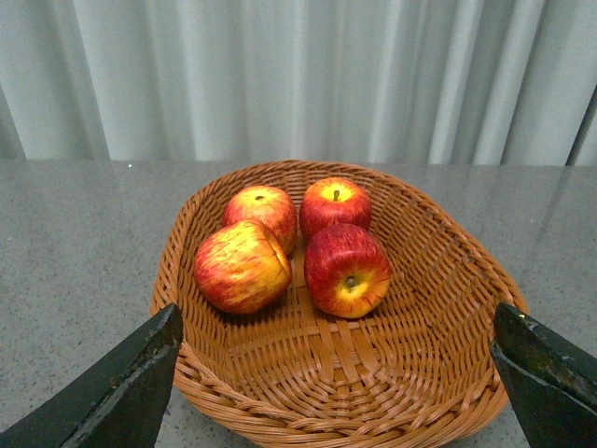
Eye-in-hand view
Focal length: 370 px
Distance (the surface at (234, 114), the surface at (388, 283)): 44.2 cm
depth to the surface at (245, 353): 26.1 cm
camera-to-surface at (144, 105) distance: 60.6 cm
spatial distance the surface at (144, 105) to the surface at (262, 221): 42.0 cm
farther one between the surface at (388, 283) and the surface at (234, 114): the surface at (234, 114)
measured depth of the surface at (262, 221): 31.0 cm
